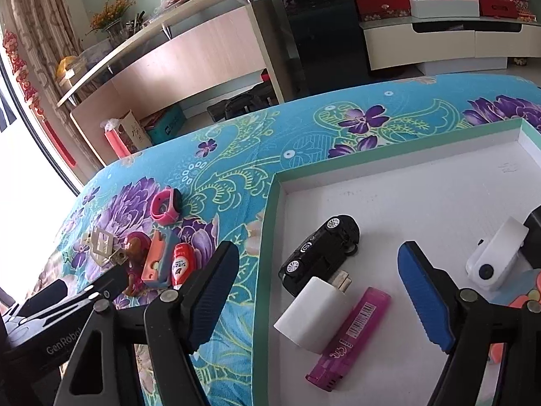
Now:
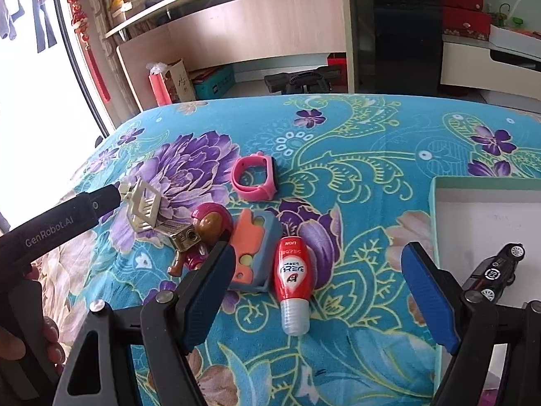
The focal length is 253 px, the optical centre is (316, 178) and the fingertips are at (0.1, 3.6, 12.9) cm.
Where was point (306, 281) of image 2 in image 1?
[187, 272]
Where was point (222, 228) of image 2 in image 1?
[142, 248]
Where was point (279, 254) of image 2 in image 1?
[173, 257]
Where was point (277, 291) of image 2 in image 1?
[172, 283]
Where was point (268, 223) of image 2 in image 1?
[167, 237]
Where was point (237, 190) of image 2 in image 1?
[154, 219]
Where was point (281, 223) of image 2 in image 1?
[181, 236]
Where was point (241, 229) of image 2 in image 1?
[152, 246]
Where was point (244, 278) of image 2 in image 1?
[152, 277]
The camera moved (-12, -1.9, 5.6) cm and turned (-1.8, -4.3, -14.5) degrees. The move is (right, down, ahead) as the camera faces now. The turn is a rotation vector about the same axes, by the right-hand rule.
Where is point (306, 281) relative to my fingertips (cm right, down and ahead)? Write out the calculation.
In image 1: (187, 272)
Lens distortion: too large to triangulate
Depth by eye ~ 16.6 cm
Right of the camera ~ -0.7 cm
Down from the camera ~ 7.2 cm
From the fingertips = (right, down, depth) - fingertips = (-0.7, 7.2, 16.6) - (0.1, 3.6, 12.9) = (-0.8, 3.6, 3.7) cm
Between the fingers? no
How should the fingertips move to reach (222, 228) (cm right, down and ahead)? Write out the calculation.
In image 1: (142, 248)
Lens distortion: too large to triangulate
Depth by eye ~ 19.7 cm
Right of the camera ~ -7.8 cm
Down from the camera ~ 4.2 cm
From the fingertips = (right, down, depth) - fingertips = (-7.8, 4.2, 19.7) - (0.1, 3.6, 12.9) = (-7.9, 0.6, 6.8) cm
Between the fingers? no
